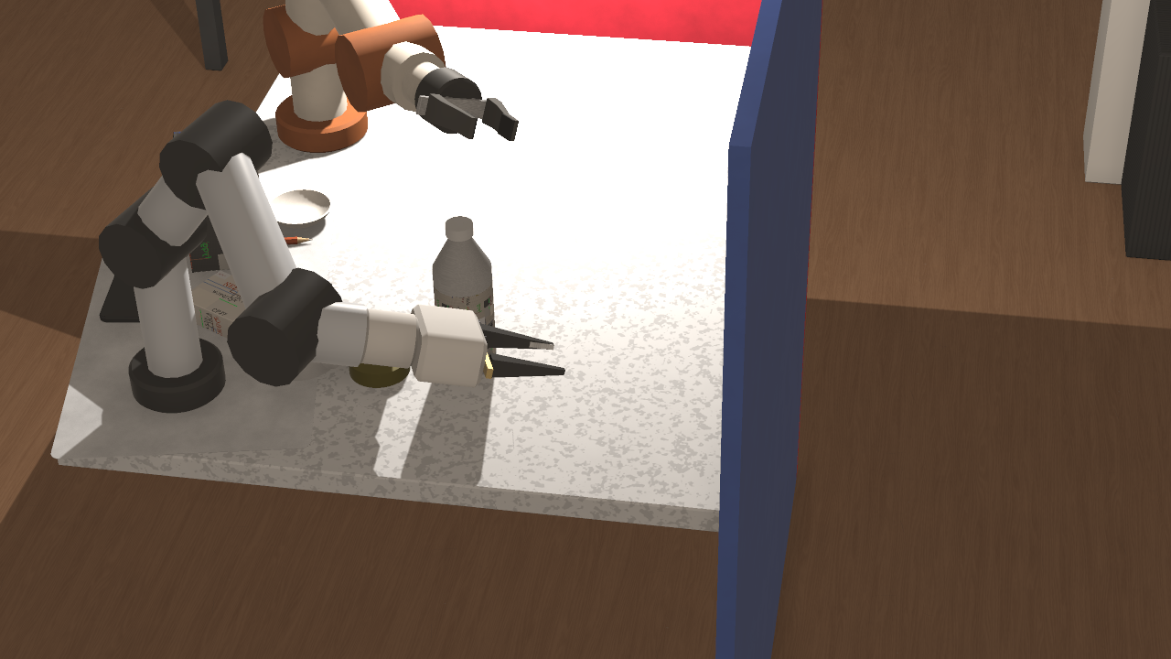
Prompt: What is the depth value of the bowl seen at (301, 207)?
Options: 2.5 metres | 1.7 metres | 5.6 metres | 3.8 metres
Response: 2.5 metres

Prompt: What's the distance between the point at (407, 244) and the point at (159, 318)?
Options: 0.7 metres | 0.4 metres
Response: 0.4 metres

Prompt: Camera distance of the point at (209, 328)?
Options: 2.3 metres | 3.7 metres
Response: 2.3 metres

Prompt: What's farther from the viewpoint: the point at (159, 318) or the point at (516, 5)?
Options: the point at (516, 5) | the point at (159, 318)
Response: the point at (516, 5)

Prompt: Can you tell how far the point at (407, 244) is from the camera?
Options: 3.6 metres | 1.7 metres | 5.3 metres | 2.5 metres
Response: 2.5 metres

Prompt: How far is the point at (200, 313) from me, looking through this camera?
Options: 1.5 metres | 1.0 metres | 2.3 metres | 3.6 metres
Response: 2.3 metres

